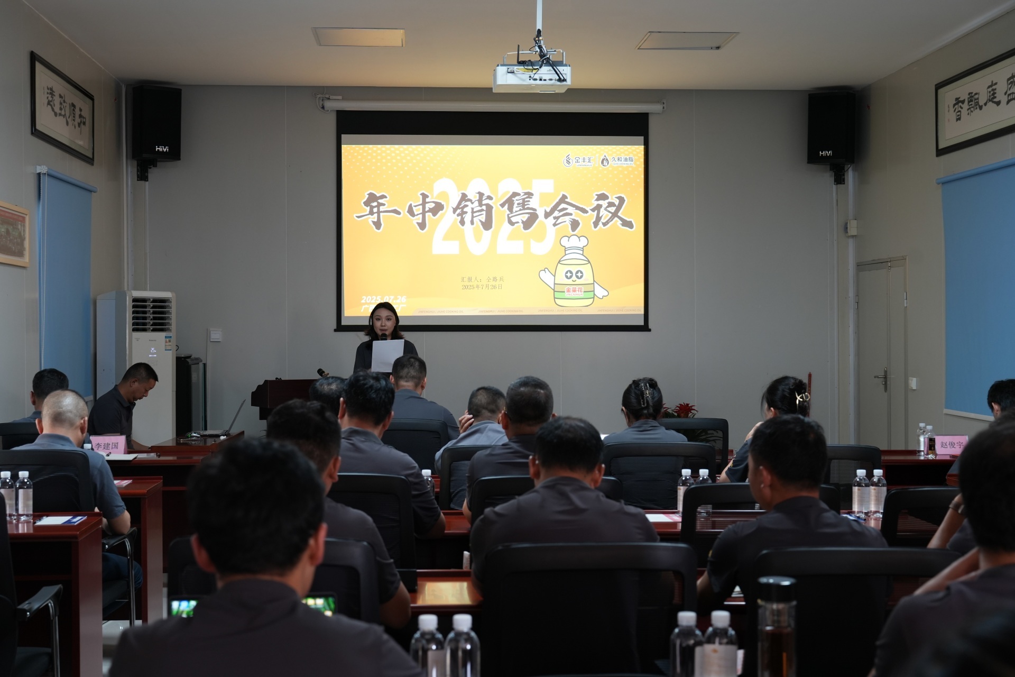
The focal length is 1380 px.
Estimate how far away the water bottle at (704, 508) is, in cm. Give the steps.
Edges: (705, 468), (702, 516)
Physical span ≈ 17.8 cm
Apparent span = √((705 - 702)² + (516 - 468)²) = 48 px
Depth = focal length × physical span / apparent span = 1380 × 17.8 / 48 = 511.8 cm
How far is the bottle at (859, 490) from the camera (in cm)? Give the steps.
Edges: (861, 469), (860, 517)
Physical span ≈ 18.2 cm
Apparent span = √((861 - 860)² + (517 - 469)²) = 48 px
Depth = focal length × physical span / apparent span = 1380 × 18.2 / 48 = 523.2 cm
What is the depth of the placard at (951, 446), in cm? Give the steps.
Edges: (935, 442), (968, 440)
Physical span ≈ 18.1 cm
Apparent span = √((968 - 935)² + (442 - 440)²) = 33 px
Depth = focal length × physical span / apparent span = 1380 × 18.1 / 33 = 756.9 cm
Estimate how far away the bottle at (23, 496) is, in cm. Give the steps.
Edges: (23, 470), (26, 521)
Physical span ≈ 18.9 cm
Apparent span = √((26 - 23)² + (521 - 470)²) = 51 px
Depth = focal length × physical span / apparent span = 1380 × 18.9 / 51 = 511.4 cm
